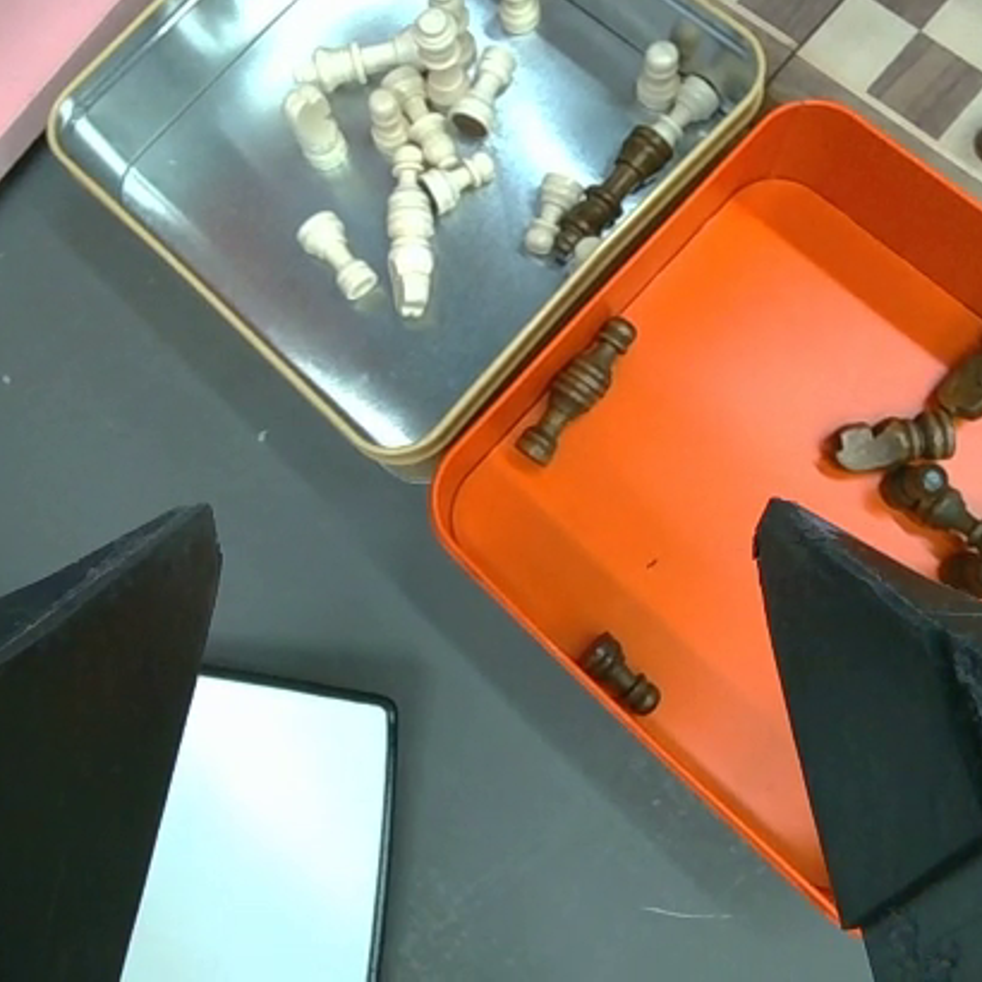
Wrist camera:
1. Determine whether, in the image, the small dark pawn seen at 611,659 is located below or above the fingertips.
Below.
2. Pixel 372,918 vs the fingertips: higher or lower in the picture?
Lower.
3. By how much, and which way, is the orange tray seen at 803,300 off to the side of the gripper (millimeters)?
113 mm right.
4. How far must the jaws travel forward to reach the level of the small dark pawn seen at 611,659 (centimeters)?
4.9 cm.
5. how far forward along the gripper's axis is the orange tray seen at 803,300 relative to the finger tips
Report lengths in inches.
6.4 in.
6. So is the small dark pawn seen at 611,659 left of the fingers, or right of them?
Right.
